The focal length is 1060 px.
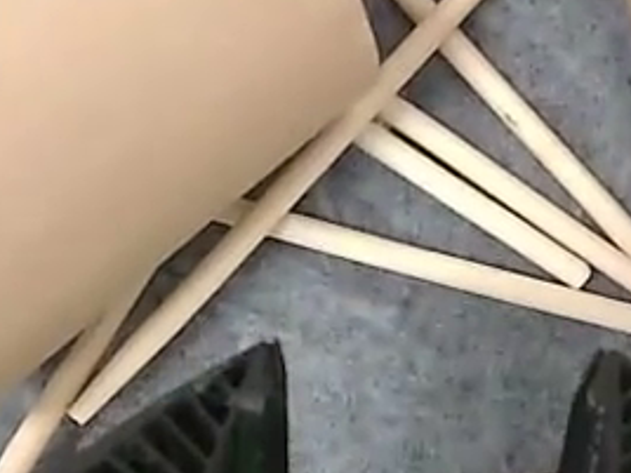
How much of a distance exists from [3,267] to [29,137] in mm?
18

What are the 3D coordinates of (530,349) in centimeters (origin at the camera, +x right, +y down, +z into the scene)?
(4.2, 2.2, 20.6)

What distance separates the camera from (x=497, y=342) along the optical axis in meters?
0.206

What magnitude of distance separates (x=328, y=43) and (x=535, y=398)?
0.088 m

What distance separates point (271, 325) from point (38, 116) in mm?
75

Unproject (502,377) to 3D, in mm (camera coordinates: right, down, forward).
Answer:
(36, 27, 205)

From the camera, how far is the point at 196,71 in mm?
148

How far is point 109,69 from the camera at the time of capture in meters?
0.143

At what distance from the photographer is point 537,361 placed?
206 millimetres

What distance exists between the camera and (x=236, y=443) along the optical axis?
119 millimetres

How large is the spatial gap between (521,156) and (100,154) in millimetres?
95

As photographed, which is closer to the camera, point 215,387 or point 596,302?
point 215,387

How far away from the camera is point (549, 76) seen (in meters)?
0.210

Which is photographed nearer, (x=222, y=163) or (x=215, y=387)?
(x=215, y=387)

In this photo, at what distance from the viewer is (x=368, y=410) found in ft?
0.664

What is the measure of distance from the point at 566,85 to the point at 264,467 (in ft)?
0.390

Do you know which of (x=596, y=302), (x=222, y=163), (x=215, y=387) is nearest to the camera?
(x=215, y=387)

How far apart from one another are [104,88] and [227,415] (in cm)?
4.9

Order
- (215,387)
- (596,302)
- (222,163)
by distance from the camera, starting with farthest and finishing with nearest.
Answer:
(596,302) > (222,163) > (215,387)

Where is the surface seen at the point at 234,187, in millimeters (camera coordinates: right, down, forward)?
(-13, -8, 166)

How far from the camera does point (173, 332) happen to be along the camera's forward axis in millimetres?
196

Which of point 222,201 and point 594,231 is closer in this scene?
point 222,201

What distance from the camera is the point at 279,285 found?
0.666ft
